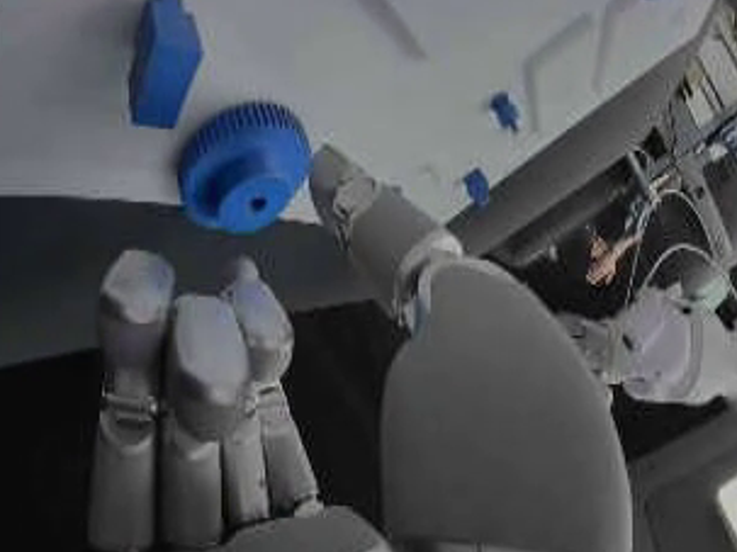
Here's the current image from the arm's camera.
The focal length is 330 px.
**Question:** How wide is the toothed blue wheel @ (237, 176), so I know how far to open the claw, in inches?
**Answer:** I'd put it at 2.2 inches.

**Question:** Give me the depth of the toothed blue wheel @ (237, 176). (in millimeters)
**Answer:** Close to 120 millimeters.

